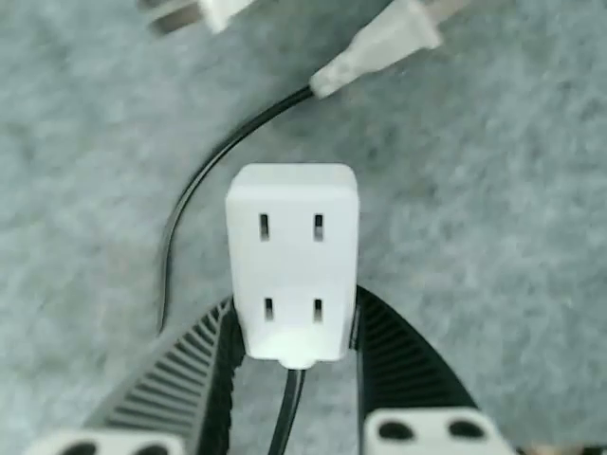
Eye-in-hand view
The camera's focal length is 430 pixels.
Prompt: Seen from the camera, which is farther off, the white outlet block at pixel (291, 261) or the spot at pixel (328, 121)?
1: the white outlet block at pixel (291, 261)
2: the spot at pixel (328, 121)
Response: 2

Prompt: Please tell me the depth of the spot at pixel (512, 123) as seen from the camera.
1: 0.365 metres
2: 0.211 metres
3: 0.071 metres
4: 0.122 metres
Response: 4

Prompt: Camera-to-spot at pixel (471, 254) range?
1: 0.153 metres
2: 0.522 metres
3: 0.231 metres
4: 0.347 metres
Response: 1

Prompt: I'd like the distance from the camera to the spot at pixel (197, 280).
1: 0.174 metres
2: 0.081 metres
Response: 1

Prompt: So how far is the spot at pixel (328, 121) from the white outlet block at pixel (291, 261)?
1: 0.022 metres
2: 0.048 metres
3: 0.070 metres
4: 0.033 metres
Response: 2

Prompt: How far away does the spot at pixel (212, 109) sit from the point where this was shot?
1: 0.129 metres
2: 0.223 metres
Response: 1

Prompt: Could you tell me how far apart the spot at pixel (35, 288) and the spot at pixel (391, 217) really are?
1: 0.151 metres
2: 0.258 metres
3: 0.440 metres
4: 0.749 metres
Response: 1

